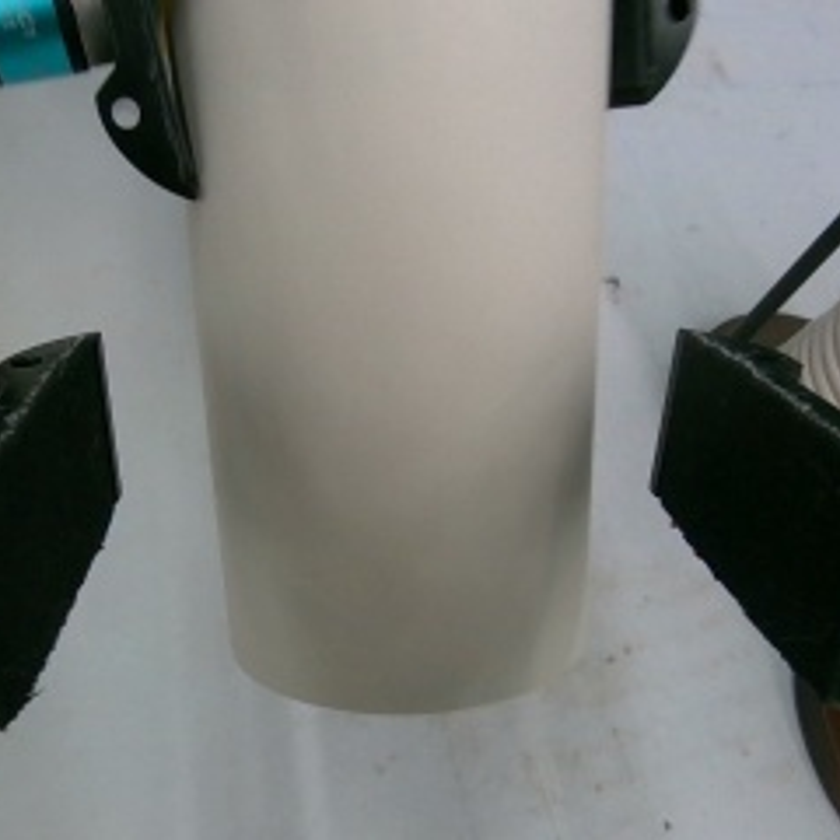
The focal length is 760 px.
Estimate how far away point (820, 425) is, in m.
0.066
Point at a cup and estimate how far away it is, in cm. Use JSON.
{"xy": [397, 351], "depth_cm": 9.1}
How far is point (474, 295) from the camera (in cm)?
9.0
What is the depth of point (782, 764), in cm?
22.4
